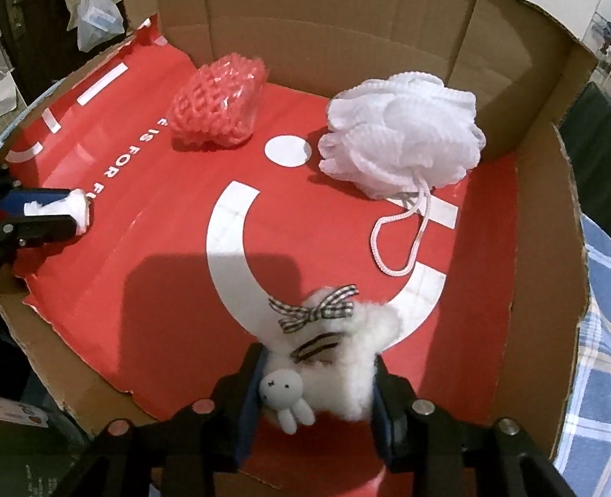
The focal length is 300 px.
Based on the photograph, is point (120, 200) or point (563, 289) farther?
point (120, 200)

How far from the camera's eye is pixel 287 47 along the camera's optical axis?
20.2cm

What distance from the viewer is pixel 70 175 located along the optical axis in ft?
0.59

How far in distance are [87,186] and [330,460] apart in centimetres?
24.0

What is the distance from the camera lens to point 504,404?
81 mm

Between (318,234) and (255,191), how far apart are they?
0.05 meters

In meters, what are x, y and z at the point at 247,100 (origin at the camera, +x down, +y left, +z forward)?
(-0.095, 0.037, 0.169)

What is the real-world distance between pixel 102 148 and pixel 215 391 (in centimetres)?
22.5

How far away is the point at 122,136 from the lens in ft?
0.68

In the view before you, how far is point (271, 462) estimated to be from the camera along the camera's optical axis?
10.1 cm

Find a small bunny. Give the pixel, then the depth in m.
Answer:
(282,393), 0.090 m

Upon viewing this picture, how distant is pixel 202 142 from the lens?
18.1 centimetres

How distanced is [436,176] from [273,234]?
0.10 meters

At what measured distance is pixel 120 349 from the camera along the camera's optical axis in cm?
12.0

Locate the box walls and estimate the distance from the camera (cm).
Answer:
(360, 24), 16.3 cm

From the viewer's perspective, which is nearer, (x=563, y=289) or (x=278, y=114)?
(x=563, y=289)

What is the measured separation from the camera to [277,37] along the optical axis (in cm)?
19.7

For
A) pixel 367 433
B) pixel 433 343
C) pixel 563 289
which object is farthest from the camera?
pixel 433 343

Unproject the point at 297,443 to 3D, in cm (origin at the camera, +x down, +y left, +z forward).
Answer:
(8.3, 0.4, 10.6)
